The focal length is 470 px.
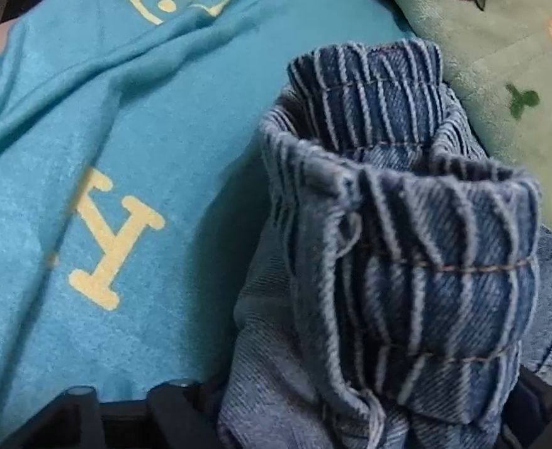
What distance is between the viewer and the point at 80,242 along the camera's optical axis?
0.14 m

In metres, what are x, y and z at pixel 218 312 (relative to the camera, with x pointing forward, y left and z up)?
(0.154, 0.020, -0.029)

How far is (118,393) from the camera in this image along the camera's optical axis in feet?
0.39

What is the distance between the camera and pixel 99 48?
6.94 inches

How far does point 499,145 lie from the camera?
0.40 m

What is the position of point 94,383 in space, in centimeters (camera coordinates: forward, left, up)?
(11.6, 5.1, -4.2)

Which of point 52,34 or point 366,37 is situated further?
point 366,37

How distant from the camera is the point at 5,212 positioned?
11.1 cm

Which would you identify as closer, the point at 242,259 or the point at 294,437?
the point at 294,437

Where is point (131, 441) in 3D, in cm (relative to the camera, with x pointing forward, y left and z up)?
(9.2, 3.4, -4.6)

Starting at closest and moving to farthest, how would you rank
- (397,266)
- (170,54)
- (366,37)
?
1. (397,266)
2. (170,54)
3. (366,37)

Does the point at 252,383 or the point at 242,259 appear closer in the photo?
the point at 252,383

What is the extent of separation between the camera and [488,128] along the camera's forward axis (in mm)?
398

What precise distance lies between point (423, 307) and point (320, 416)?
3.7 centimetres

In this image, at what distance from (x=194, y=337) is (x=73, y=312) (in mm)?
40

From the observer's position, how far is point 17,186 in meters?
0.12

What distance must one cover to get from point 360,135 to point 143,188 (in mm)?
78

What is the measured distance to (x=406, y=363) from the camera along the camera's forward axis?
9.5 cm

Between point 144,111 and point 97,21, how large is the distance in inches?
2.34

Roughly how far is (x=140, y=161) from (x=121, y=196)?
1.8 cm

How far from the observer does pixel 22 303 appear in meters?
0.10

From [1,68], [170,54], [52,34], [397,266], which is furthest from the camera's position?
[170,54]

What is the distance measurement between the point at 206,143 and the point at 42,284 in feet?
0.30
